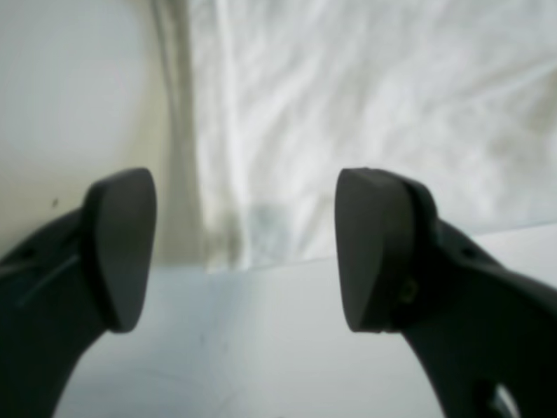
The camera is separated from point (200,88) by 6.2 in.
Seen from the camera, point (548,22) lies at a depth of 7.0 in.
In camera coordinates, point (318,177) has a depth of 6.2 in.
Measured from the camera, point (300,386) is 5.6 in away.
